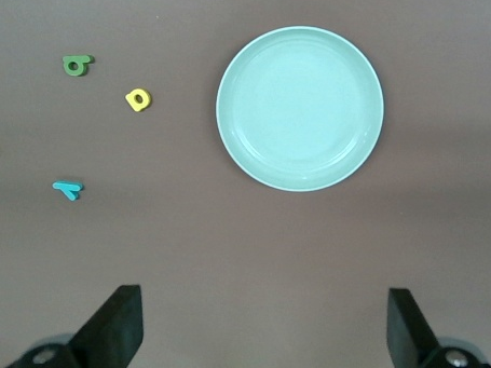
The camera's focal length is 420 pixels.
Tell me how far into the scene the green plate sits, measured from the camera. I'd say 51.6 centimeters.
Does the green plate fit in 12 centimeters of space side to side? Reply YES or NO. NO
